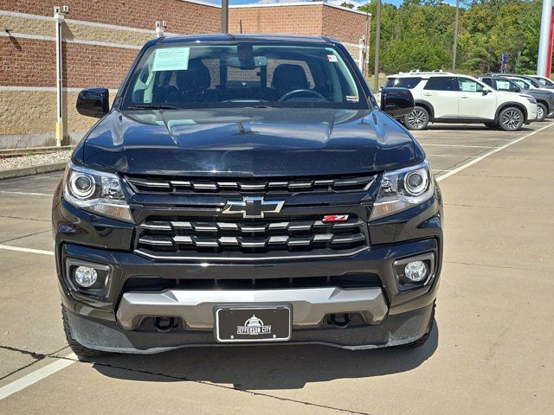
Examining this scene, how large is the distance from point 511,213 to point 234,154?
629cm

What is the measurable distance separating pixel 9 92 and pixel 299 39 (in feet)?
40.9

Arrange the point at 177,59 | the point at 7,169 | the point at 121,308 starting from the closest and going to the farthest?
the point at 121,308
the point at 177,59
the point at 7,169

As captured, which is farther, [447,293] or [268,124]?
[447,293]

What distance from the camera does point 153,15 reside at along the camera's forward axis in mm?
21047

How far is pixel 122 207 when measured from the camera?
130 inches

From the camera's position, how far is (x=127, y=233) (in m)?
3.28

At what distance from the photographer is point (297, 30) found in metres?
30.5

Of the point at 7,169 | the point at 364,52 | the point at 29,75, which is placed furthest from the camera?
the point at 364,52

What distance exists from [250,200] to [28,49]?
1499 cm

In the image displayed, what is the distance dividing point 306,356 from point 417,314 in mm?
796

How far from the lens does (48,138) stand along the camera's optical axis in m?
17.6

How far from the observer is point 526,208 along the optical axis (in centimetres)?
911

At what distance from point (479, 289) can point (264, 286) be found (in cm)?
278

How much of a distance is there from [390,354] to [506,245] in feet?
10.9

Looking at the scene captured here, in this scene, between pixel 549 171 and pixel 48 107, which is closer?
pixel 549 171

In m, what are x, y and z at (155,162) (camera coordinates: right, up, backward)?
(-0.56, 0.20, -3.31)

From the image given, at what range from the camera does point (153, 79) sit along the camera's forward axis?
4859 mm

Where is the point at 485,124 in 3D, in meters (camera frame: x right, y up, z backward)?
(7.57, 3.01, -26.27)

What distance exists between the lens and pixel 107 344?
3463mm

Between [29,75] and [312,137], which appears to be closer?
[312,137]

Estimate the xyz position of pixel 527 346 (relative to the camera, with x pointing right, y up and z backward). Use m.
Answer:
(1.50, -0.83, -4.32)

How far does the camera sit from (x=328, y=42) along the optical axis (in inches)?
214
